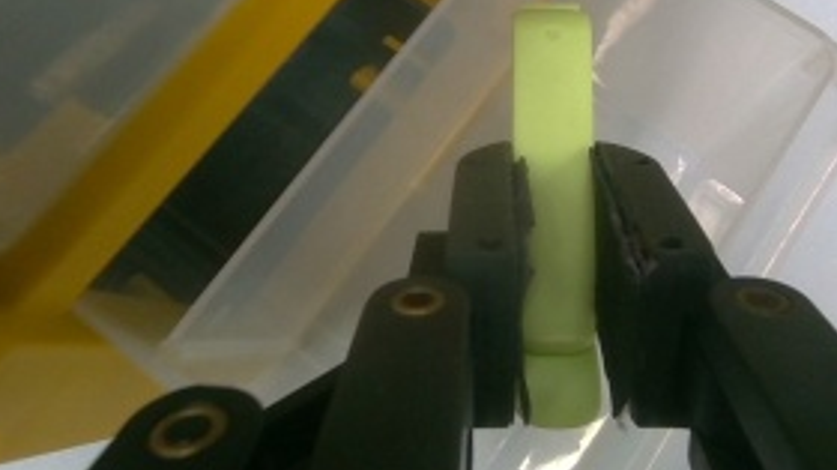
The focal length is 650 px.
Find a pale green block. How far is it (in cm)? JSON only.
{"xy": [554, 124], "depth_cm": 9.0}
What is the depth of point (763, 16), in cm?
12.4
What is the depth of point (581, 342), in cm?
8.5
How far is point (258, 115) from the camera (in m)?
0.211
